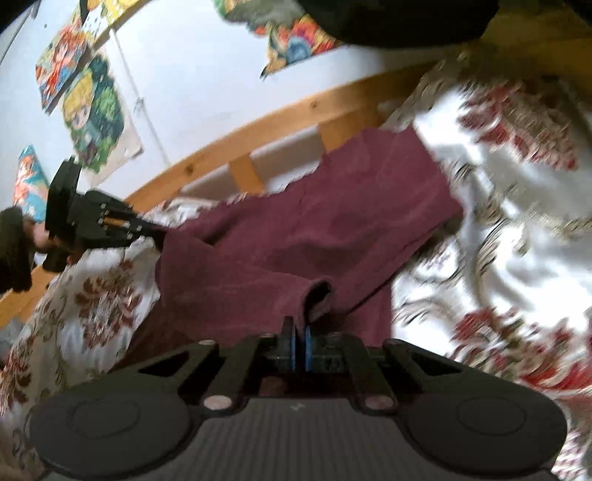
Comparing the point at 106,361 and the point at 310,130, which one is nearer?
the point at 106,361

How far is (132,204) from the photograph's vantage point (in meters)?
0.581

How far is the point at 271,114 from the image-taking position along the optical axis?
45.7 cm

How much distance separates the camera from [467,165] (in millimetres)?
209

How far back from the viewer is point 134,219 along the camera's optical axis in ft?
1.171

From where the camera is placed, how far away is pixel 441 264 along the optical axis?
0.713 ft

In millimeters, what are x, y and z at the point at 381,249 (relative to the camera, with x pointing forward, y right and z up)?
(222, 69, 7)

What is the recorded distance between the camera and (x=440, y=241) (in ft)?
0.742

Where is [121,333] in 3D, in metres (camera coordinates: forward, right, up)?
(0.369, -0.293, -0.125)

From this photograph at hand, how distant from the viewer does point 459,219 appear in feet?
0.703

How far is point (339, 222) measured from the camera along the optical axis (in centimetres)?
27.1

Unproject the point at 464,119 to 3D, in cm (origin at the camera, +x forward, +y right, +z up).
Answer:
(22.8, 17.9, 15.0)

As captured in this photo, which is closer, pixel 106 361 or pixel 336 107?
pixel 106 361

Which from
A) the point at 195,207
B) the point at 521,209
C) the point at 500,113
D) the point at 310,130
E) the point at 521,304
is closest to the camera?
the point at 521,304

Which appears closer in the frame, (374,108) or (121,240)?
(121,240)

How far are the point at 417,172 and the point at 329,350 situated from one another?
0.704 ft

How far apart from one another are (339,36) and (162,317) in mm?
427

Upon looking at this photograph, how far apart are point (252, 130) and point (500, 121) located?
0.418 meters

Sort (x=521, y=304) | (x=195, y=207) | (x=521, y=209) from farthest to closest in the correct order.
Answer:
(x=195, y=207) > (x=521, y=209) > (x=521, y=304)

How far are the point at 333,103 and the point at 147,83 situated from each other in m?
0.459

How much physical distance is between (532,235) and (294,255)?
0.712 feet

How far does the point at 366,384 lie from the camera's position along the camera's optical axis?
0.063 metres

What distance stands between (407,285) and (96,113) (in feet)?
2.773
